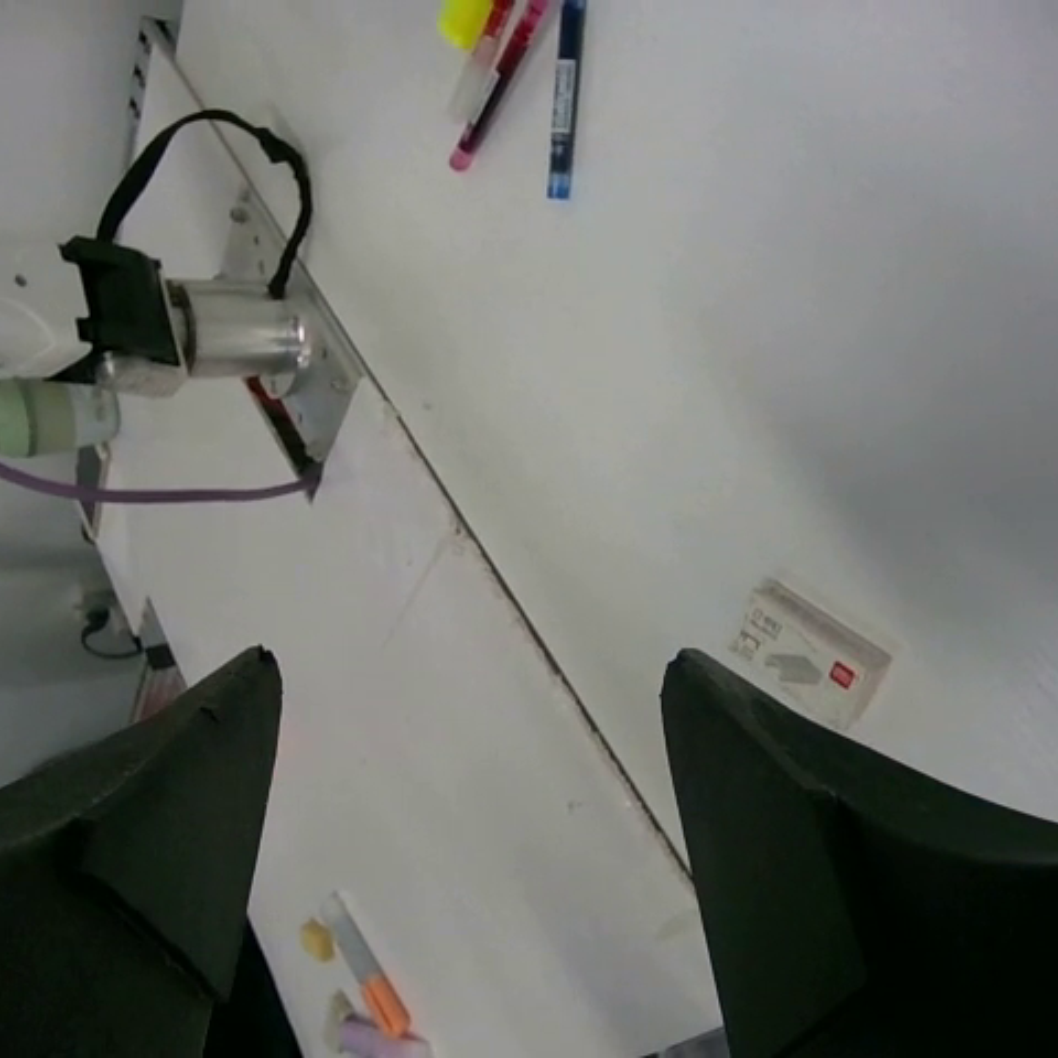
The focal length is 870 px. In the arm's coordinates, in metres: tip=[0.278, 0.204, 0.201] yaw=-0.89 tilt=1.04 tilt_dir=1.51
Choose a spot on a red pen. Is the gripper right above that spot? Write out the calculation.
Red pen: at (523, 34)
Spot straight below the gripper: (989, 507)
Error right in the picture ~ -0.212 m
Error up in the picture ~ 0.186 m
Picture right, in the arm's axes = (cos(yaw), sin(yaw)) = (cos(-0.89), sin(-0.89)) = (0.629, -0.777)
Picture up, in the arm's axes = (-sin(yaw), cos(yaw)) = (0.777, 0.629)
Move = error right * picture right + error up * picture up = -0.212 * (0.629, -0.777) + 0.186 * (0.777, 0.629) = (0.011, 0.282) m
Goal = tip + move = (0.278, 0.204) + (0.011, 0.282) = (0.289, 0.486) m
Distance to move = sqrt(0.011**2 + 0.282**2) = 0.282 m
Lined up (within 0.02 m)? 0.282 >= 0.02, so no
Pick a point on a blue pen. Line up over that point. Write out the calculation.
Blue pen: at (563, 126)
Spot straight below the gripper: (989, 507)
Error right in the picture ~ -0.193 m
Error up in the picture ~ 0.145 m
Picture right, in the arm's axes = (cos(yaw), sin(yaw)) = (cos(-0.89), sin(-0.89)) = (0.629, -0.777)
Picture up, in the arm's axes = (-sin(yaw), cos(yaw)) = (0.777, 0.629)
Move = error right * picture right + error up * picture up = -0.193 * (0.629, -0.777) + 0.145 * (0.777, 0.629) = (-0.009, 0.241) m
Goal = tip + move = (0.278, 0.204) + (-0.009, 0.241) = (0.269, 0.445) m
Distance to move = sqrt((-0.009)**2 + 0.241**2) = 0.241 m
Lined up before the move (within 0.02 m)? 0.241 >= 0.02, so no
